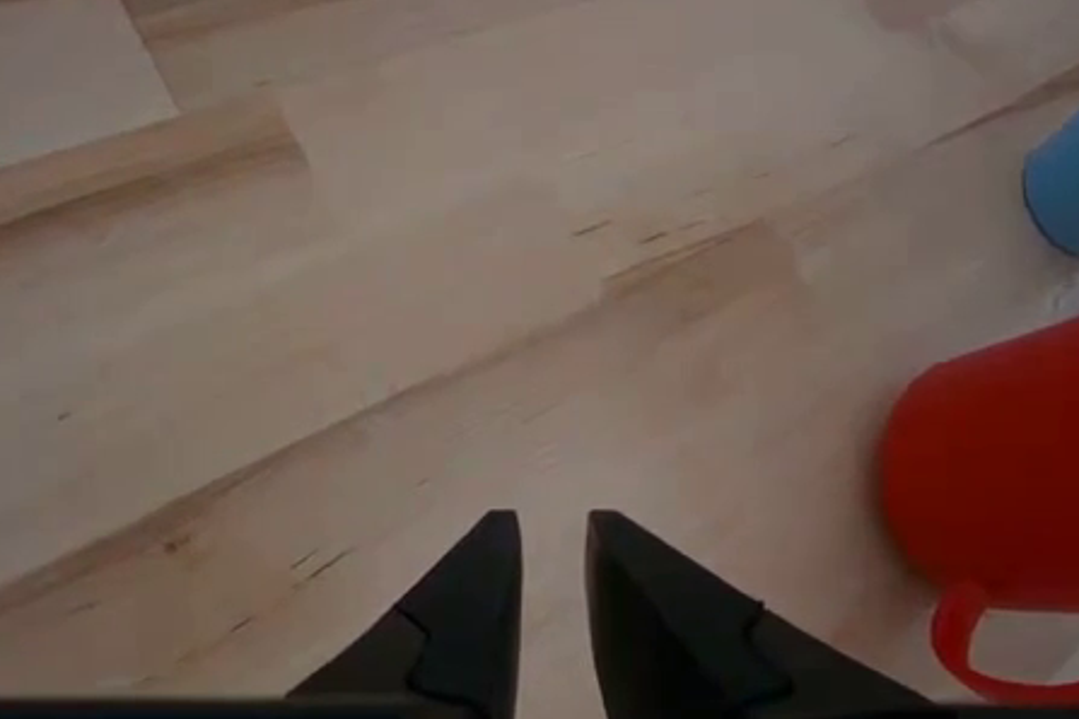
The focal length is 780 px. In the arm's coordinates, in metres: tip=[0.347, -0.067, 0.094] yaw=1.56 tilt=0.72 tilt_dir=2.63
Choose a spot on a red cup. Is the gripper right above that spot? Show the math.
Red cup: at (1070, 445)
Spot straight below the gripper: (375, 587)
Error right in the image ≈ 0.152 m
Error up in the image ≈ 0.034 m
Image right, in the arm's axes = (cos(yaw), sin(yaw)) = (cos(1.56), sin(1.56)) = (0.011, 1.000)
Image up, in the arm's axes = (-sin(yaw), cos(yaw)) = (-1.000, 0.011)
Move = error right · image right + error up · image up = 0.152 · (0.011, 1.000) + 0.034 · (-1.000, 0.011) = (-0.032, 0.152) m
New position = tip + move = (0.347, -0.067) + (-0.032, 0.152) = (0.315, 0.085) m
Distance to move = √((-0.032)² + 0.152²) = 0.155 m
Lined up (within 0.02 m)? 0.155 ≥ 0.02, so no
